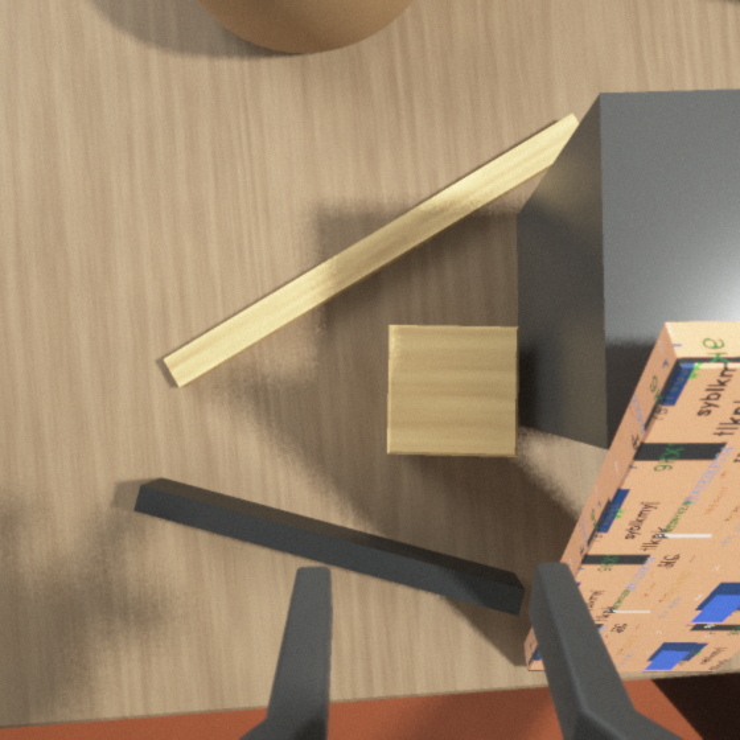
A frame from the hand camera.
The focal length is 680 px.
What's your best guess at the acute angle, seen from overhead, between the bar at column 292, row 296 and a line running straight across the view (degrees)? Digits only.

31

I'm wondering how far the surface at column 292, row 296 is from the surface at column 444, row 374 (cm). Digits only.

7.0

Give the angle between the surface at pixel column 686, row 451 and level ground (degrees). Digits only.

53

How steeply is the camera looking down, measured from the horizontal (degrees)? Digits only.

87

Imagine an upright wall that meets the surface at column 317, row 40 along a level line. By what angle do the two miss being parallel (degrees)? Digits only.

10

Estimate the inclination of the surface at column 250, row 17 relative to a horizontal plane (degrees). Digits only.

84

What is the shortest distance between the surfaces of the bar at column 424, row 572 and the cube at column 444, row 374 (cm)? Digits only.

3.5

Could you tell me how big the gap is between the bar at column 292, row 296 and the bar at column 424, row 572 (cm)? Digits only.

3.6

